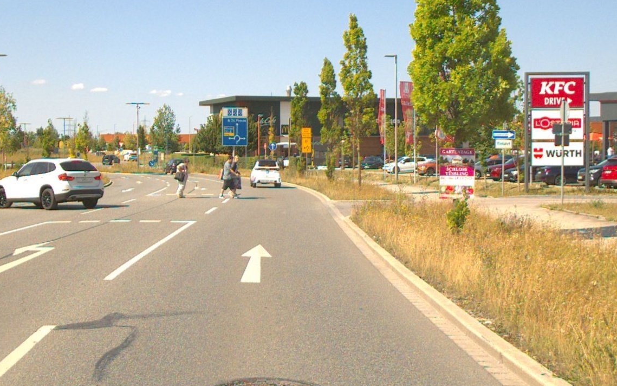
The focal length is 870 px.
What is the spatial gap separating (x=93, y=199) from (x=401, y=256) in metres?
16.7

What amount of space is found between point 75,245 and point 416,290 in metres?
7.15

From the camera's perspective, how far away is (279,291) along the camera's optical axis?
10312mm

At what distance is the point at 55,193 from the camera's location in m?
26.7

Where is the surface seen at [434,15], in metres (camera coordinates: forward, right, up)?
(15.08, 2.16, 2.91)

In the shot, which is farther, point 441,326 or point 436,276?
point 436,276

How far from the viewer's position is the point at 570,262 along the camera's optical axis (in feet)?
35.7

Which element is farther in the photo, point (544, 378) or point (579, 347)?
point (579, 347)

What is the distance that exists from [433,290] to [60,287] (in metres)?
4.35

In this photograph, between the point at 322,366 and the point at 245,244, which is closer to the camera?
the point at 322,366

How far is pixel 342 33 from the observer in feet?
118

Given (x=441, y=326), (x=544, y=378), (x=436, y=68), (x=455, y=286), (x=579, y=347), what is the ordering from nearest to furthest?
1. (x=544, y=378)
2. (x=579, y=347)
3. (x=441, y=326)
4. (x=455, y=286)
5. (x=436, y=68)

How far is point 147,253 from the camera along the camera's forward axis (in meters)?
13.9

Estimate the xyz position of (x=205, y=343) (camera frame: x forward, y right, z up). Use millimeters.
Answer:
(7254, -852, -1184)

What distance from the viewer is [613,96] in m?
80.3

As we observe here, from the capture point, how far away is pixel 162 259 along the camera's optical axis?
515 inches

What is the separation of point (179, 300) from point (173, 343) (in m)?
2.29

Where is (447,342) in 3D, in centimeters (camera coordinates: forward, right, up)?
(750, 117, -120)

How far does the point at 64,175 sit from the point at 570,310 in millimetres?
21435

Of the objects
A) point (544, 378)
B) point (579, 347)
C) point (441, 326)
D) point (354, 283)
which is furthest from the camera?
point (354, 283)

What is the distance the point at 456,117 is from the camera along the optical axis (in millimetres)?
15299

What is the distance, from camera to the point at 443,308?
9.10 m

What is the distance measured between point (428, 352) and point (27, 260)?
25.6ft
